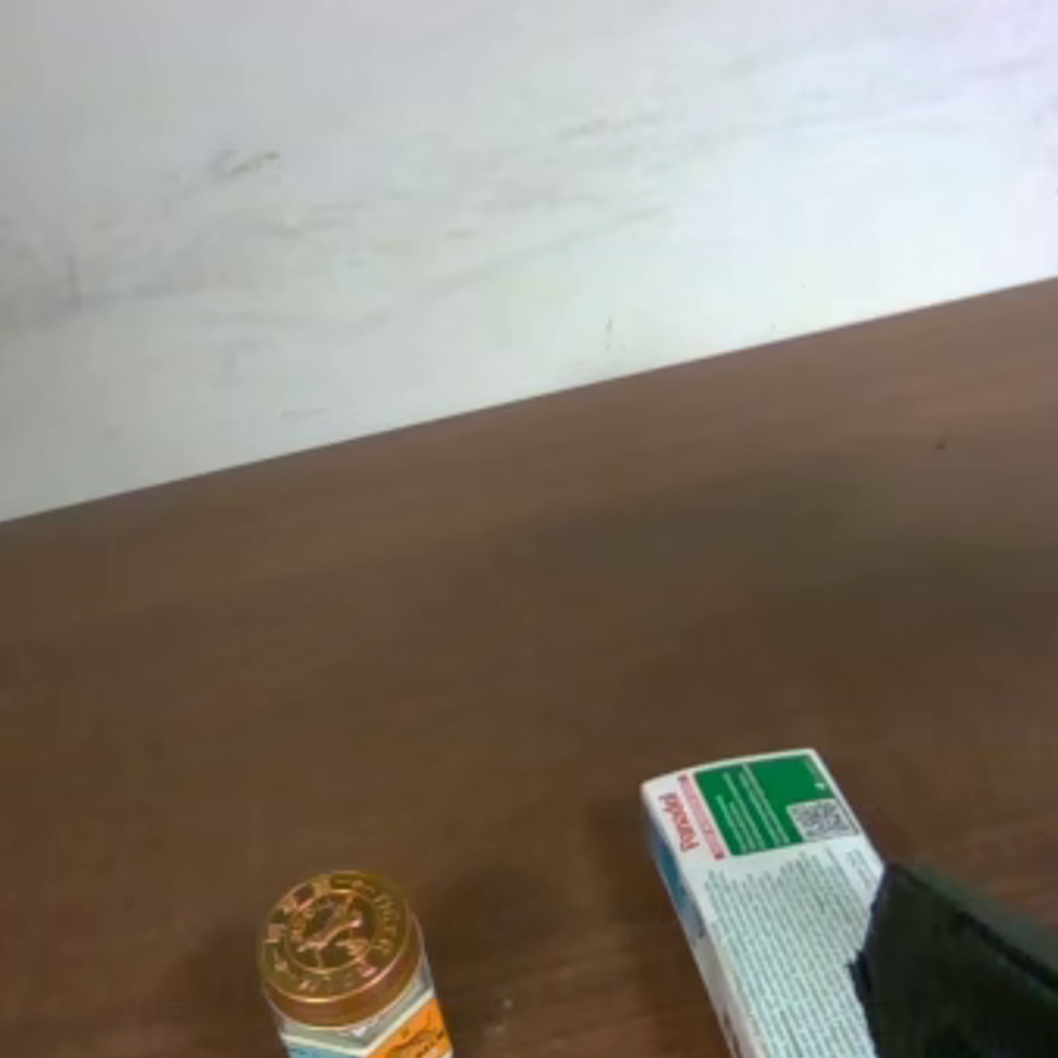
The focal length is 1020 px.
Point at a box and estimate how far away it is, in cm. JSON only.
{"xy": [766, 856], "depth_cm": 26.3}
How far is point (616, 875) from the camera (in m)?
0.31
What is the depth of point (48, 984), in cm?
31.8
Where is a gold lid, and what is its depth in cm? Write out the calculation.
Location: (341, 937)
Edges: (260, 948), (419, 948)
Span in pixels = 419 - 260 = 159 px
Physical span ≈ 3.9 cm
Distance from the camera = focal length × physical span / span in pixels = 1020 × 3.9 / 159 = 25.0 cm
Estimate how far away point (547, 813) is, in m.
0.33
